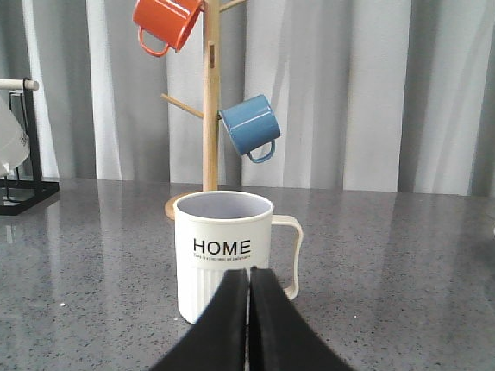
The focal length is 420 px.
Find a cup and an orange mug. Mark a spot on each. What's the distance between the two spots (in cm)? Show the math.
Cup: at (251, 124), depth ≈ 56.4 cm
Orange mug: at (168, 19), depth ≈ 53.4 cm
Difference in the image plane ≈ 16.3 cm
Depth difference = 56.4 - 53.4 = 3.0 cm
Total distance = √(difference in the image plane² + depth difference²) = √(16.3² + 3.0²) = 16.6 cm
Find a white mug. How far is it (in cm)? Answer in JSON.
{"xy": [2, 148], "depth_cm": 55.3}
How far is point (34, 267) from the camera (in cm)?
43.8
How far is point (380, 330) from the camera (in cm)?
34.7
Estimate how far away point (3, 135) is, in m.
0.55
